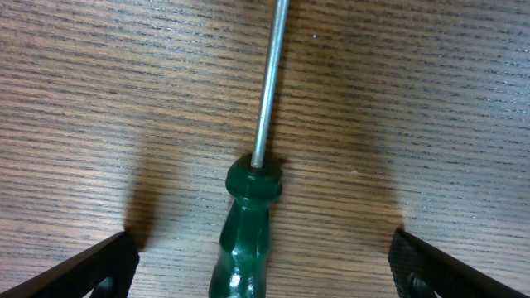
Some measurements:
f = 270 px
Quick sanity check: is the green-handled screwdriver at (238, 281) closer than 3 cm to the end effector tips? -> Yes.
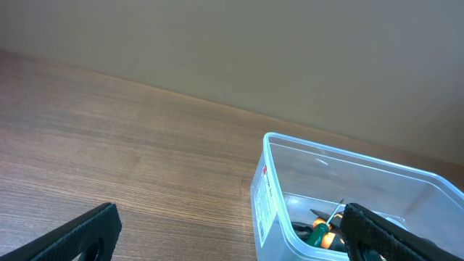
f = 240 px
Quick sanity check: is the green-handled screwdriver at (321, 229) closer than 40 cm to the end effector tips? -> Yes.
